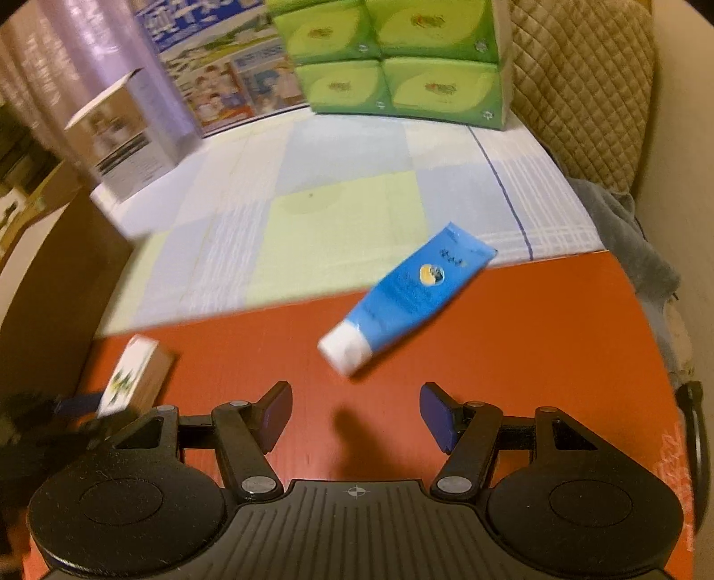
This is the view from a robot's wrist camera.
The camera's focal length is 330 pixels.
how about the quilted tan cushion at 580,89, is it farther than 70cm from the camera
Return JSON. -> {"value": false}
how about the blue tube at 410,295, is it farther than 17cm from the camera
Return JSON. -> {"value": true}
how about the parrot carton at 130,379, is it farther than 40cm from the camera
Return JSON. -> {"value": false}
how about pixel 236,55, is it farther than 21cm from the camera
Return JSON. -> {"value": true}
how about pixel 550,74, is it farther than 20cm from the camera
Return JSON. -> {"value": true}
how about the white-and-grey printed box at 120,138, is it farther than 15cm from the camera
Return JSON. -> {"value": true}
